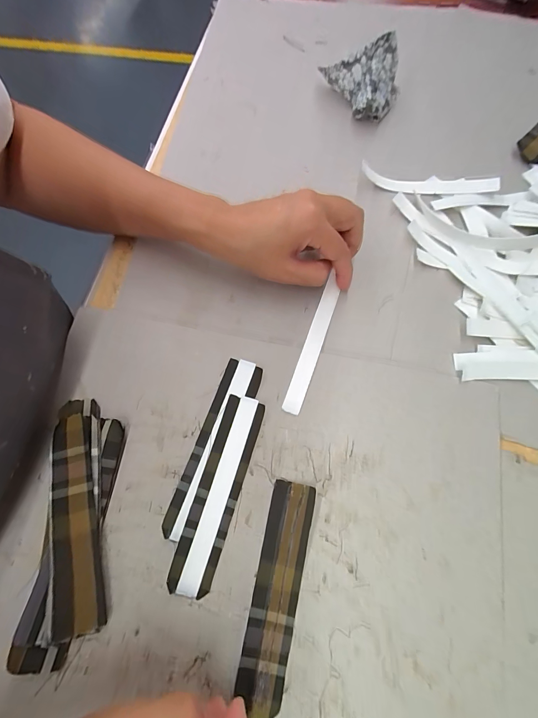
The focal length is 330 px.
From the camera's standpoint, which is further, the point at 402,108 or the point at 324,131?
the point at 324,131

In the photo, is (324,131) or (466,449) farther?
(324,131)

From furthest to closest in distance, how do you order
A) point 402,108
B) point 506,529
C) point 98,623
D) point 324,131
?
point 324,131, point 402,108, point 506,529, point 98,623

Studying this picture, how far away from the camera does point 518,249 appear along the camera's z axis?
30.2 cm

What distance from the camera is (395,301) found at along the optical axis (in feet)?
0.983

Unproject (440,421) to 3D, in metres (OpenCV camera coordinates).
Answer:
(0.139, 0.050, 0.264)

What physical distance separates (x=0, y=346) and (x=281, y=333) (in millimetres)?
193

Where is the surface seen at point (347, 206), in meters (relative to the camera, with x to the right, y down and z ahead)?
(0.064, -0.126, 0.269)

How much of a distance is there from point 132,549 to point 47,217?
29.2cm

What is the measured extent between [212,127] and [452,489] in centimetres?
77.8

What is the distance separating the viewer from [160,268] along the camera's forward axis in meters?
0.310

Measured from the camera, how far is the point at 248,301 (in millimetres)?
301

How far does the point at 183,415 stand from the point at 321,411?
0.113 meters

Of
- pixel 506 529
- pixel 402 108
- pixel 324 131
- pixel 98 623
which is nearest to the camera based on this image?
pixel 98 623

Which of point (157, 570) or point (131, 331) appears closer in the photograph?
point (157, 570)

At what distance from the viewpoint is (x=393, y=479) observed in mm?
251

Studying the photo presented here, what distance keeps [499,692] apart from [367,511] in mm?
130

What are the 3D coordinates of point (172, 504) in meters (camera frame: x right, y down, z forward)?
(-0.072, 0.108, 0.242)

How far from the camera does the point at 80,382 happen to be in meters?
0.274

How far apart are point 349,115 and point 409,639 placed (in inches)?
19.77

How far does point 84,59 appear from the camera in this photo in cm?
154.5

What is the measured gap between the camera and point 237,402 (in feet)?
0.884

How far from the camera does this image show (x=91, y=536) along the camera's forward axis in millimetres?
230
